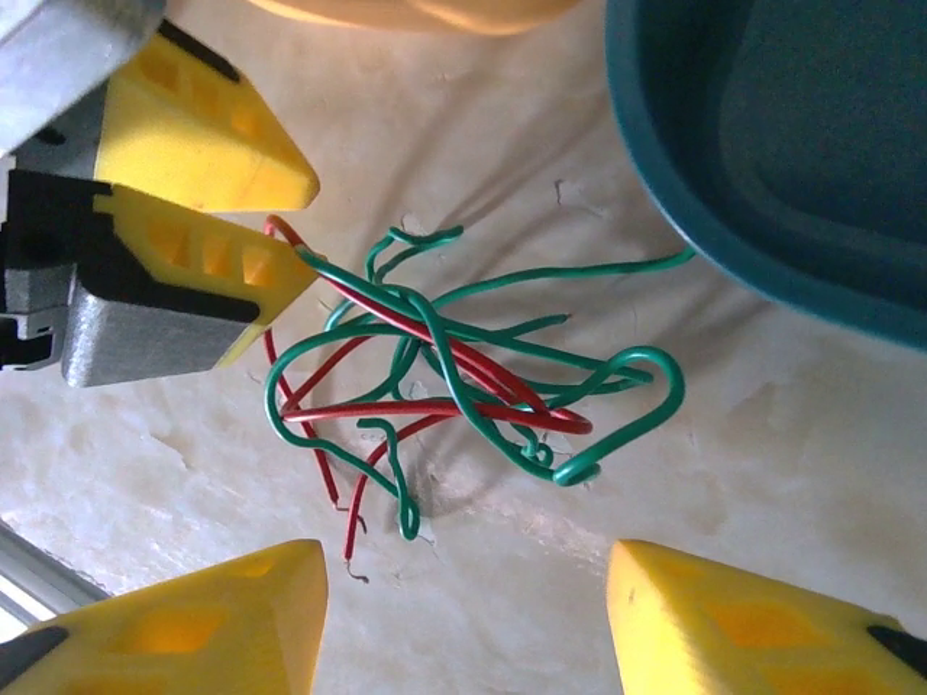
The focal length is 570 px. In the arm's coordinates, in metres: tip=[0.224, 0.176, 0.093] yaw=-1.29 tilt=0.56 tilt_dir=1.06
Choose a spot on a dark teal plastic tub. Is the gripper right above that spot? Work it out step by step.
Dark teal plastic tub: at (771, 115)
Where the gripper would land: (577, 458)
Offset right in the picture ~ 0.048 m
Offset up in the picture ~ 0.090 m
Picture right, in the arm's axes = (cos(yaw), sin(yaw)) = (cos(-1.29), sin(-1.29)) = (0.277, -0.961)
Picture up, in the arm's axes = (-sin(yaw), cos(yaw)) = (0.961, 0.277)
Move = offset right * picture right + offset up * picture up = 0.048 * (0.277, -0.961) + 0.090 * (0.961, 0.277) = (0.100, -0.021) m
New position = tip + move = (0.224, 0.176) + (0.100, -0.021) = (0.324, 0.155) m
Length of the move = sqrt(0.100**2 + (-0.021)**2) = 0.102 m
Lined up (within 0.02 m)? 0.102 >= 0.02, so no
